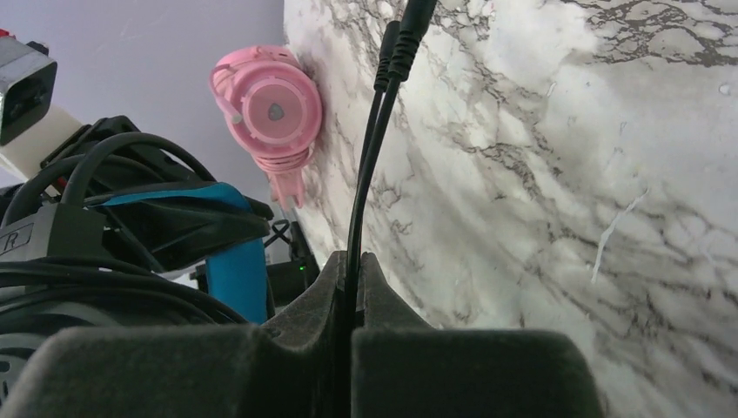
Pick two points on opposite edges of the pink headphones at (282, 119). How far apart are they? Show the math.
Physical size ≈ 9.8 cm
Opposite edges: (241, 145), (319, 96)
Apparent size = √((319 - 241)² + (145 - 96)²) = 92 px
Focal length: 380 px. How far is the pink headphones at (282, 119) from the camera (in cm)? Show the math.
Distance from the camera = focal length × physical size / apparent size = 380 × 9.8 / 92 = 40.5 cm
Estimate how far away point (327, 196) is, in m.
0.449
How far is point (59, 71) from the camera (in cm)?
51.8
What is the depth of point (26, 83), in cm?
19.1
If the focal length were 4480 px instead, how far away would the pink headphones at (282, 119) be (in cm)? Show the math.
Distance from the camera = focal length × physical size / apparent size = 4480 × 9.8 / 92 = 477.2 cm
